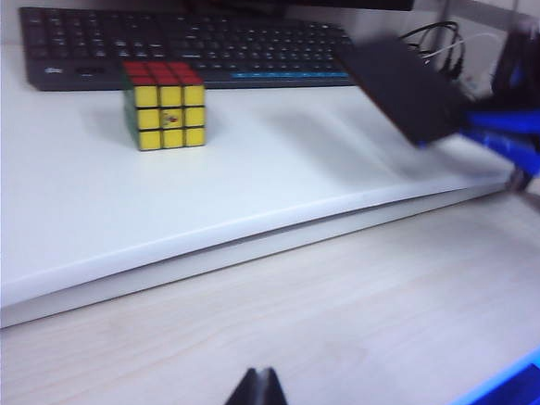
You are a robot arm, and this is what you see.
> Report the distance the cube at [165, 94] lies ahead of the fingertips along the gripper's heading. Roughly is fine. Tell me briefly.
278 mm or so.
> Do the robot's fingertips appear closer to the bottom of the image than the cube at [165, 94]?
Yes.
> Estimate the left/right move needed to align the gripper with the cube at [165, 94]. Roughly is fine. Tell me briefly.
106 mm left or so.
